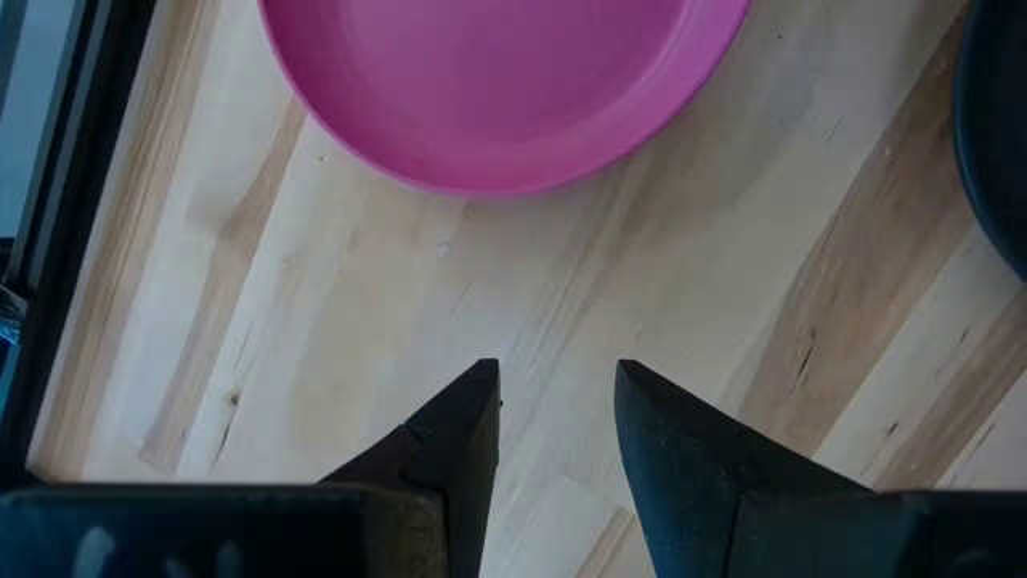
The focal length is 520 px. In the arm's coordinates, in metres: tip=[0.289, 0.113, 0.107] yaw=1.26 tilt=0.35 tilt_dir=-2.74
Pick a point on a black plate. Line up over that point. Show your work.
Black plate: pixel (989, 130)
Going straight down, the gripper lands at: (606, 313)
Gap right in the picture ~ 0.128 m
Gap up in the picture ~ 0.066 m
Picture right, in the arm's axes = (cos(yaw), sin(yaw)) = (cos(1.26), sin(1.26)) = (0.306, 0.952)
Picture up, in the arm's axes = (-sin(yaw), cos(yaw)) = (-0.952, 0.306)
Move = gap right * picture right + gap up * picture up = 0.128 * (0.306, 0.952) + 0.066 * (-0.952, 0.306) = (-0.024, 0.142) m
New position = tip + move = (0.289, 0.113) + (-0.024, 0.142) = (0.265, 0.255) m
Distance to move = sqrt((-0.024)**2 + 0.142**2) = 0.144 m
Lined up to begin with (within 0.02 m)? 0.144 >= 0.02, so no
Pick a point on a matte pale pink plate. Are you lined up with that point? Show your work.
Matte pale pink plate: pixel (487, 95)
Going straight down, the gripper lands at: (606, 313)
Gap right in the picture ~ -0.050 m
Gap up in the picture ~ 0.092 m
Picture right, in the arm's axes = (cos(yaw), sin(yaw)) = (cos(1.26), sin(1.26)) = (0.306, 0.952)
Picture up, in the arm's axes = (-sin(yaw), cos(yaw)) = (-0.952, 0.306)
Move = gap right * picture right + gap up * picture up = -0.050 * (0.306, 0.952) + 0.092 * (-0.952, 0.306) = (-0.103, -0.019) m
New position = tip + move = (0.289, 0.113) + (-0.103, -0.019) = (0.186, 0.094) m
Distance to move = sqrt((-0.103)**2 + (-0.019)**2) = 0.105 m
Lined up (within 0.02 m)? 0.105 >= 0.02, so no
